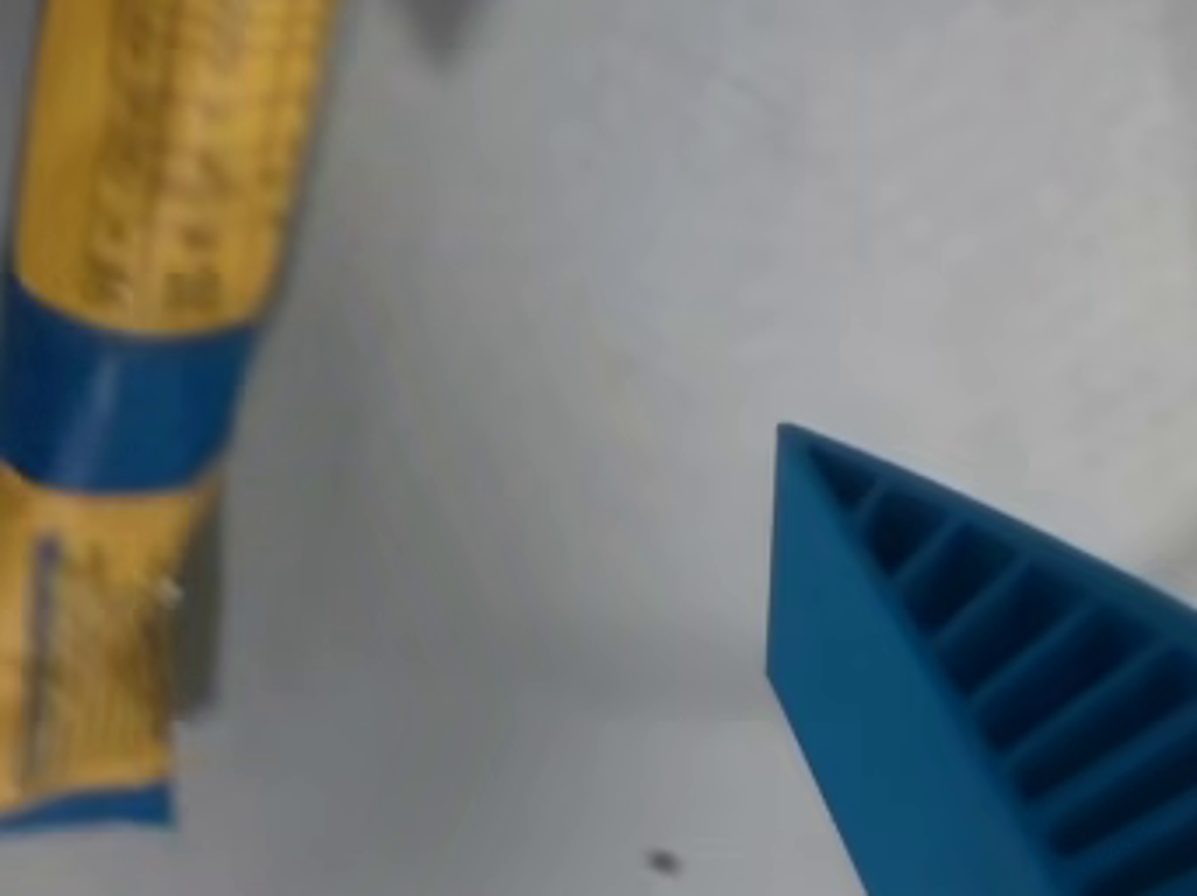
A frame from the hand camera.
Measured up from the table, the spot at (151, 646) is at 3 centimeters.
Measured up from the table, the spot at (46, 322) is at 3 centimeters.
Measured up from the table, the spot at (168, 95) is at 4 centimeters.
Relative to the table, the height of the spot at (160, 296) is 4 centimeters.
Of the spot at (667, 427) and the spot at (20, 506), the spot at (20, 506) is higher.
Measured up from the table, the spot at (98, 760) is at 3 centimeters.
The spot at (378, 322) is 0 centimeters above the table.
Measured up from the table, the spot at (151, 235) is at 4 centimeters.
